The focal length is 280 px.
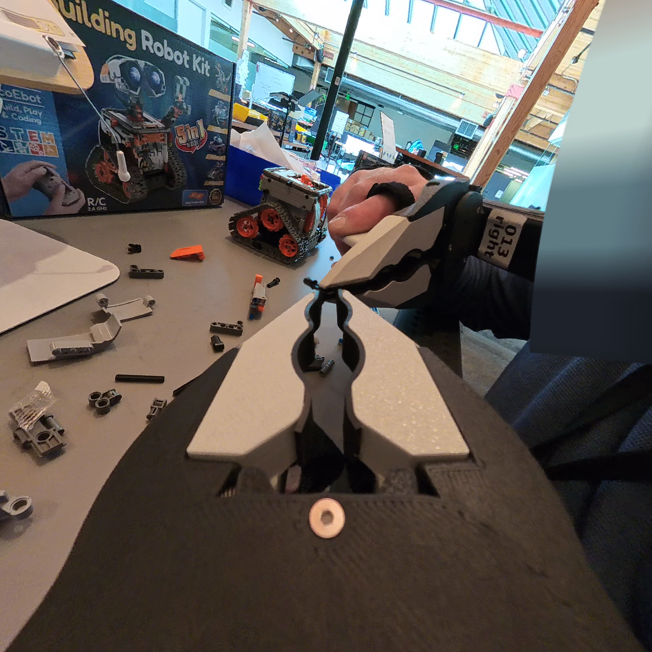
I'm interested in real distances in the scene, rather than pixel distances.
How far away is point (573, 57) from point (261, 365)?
672.0cm

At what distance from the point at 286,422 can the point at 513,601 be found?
5.0cm

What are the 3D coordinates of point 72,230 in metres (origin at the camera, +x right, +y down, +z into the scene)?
(-0.304, -0.116, 0.343)

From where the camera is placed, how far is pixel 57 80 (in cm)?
22.7

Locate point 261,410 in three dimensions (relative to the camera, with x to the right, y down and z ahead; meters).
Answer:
(-0.017, 0.022, 0.074)

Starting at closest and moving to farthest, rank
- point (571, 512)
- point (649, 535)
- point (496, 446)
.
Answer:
1. point (496, 446)
2. point (649, 535)
3. point (571, 512)

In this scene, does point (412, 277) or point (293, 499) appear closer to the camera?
point (293, 499)

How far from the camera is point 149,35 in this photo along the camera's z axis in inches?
13.33

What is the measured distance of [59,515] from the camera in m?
0.145

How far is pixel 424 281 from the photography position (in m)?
0.209

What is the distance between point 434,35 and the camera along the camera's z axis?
483.6 centimetres

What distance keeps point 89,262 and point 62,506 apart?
0.812ft

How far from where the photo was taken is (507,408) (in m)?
0.254

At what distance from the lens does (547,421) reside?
0.678ft

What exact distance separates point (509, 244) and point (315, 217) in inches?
11.88

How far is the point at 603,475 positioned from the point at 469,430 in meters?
0.171

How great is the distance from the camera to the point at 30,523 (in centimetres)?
14.0

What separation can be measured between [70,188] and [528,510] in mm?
500

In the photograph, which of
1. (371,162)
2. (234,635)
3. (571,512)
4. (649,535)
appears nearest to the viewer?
(234,635)

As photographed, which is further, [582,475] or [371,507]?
[582,475]

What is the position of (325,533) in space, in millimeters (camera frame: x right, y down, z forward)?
(0, 38, 52)

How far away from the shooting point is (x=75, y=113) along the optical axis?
0.316 metres

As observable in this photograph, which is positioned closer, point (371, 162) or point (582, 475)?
point (582, 475)
